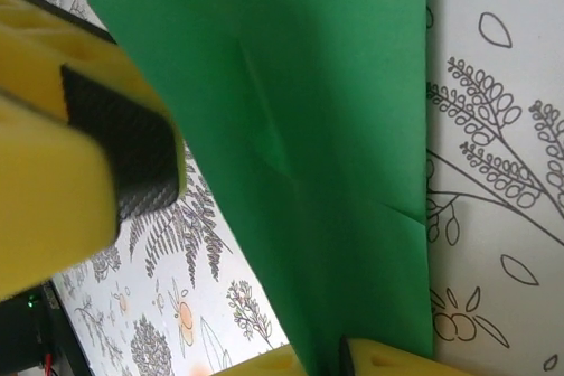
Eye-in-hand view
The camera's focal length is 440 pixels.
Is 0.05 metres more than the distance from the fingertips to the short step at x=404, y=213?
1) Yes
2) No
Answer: 1
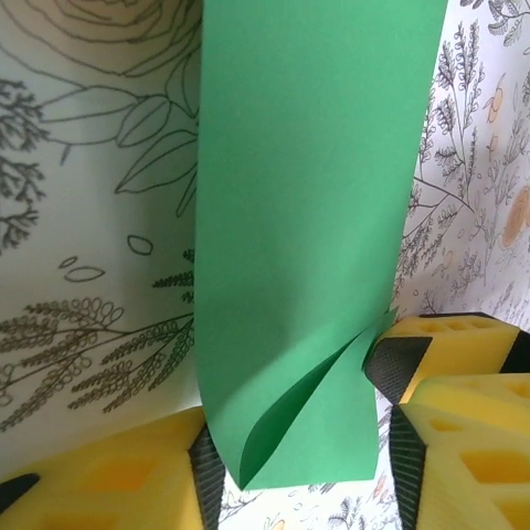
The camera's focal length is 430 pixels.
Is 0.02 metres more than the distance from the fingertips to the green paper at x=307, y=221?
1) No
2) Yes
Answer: 1
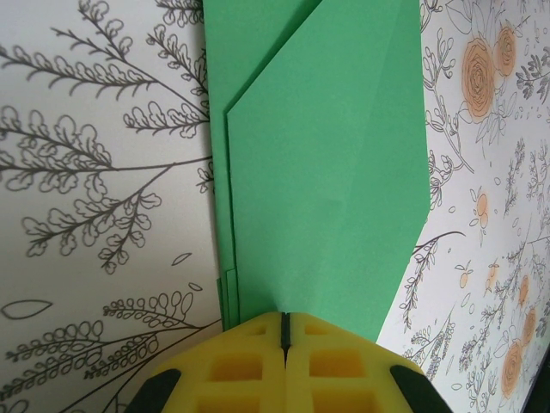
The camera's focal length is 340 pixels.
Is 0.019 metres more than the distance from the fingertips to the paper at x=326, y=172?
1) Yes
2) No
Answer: 2
